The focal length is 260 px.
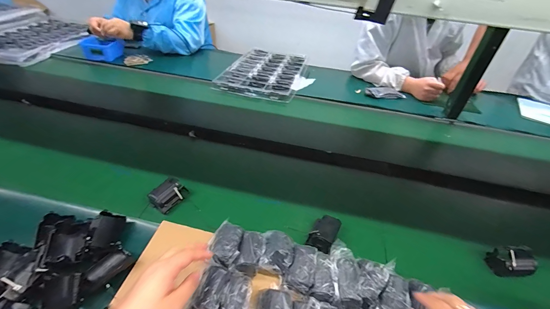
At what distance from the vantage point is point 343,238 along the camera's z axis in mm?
561

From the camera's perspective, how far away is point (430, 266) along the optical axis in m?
0.53

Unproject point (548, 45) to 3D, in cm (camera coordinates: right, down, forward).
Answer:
(111.3, -44.4, 107.7)

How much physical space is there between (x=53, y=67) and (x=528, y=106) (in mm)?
1996

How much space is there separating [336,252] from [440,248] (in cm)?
26.0

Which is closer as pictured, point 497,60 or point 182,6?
point 182,6

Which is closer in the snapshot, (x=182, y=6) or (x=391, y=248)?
(x=391, y=248)

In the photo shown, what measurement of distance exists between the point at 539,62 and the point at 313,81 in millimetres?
948

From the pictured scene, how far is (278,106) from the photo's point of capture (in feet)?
3.16

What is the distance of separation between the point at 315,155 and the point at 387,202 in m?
0.24

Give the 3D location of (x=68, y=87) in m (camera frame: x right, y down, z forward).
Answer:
(-0.847, -0.273, 1.086)

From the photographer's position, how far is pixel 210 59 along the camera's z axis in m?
1.31

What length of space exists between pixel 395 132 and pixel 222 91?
2.122 ft

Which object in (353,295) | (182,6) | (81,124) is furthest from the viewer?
(182,6)

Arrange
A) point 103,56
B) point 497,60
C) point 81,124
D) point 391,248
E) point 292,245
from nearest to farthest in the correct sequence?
point 292,245 < point 391,248 < point 81,124 < point 103,56 < point 497,60

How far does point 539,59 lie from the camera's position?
1.10m

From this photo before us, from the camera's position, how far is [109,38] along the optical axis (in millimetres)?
1223

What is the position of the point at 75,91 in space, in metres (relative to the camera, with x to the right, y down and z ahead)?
(-0.835, -0.265, 1.108)

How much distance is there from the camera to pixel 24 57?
1059 millimetres

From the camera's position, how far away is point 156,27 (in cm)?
114.9

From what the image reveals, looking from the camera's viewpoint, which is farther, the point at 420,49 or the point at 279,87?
the point at 420,49

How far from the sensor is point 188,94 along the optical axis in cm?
102.6

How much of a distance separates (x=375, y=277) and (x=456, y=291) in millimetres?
211
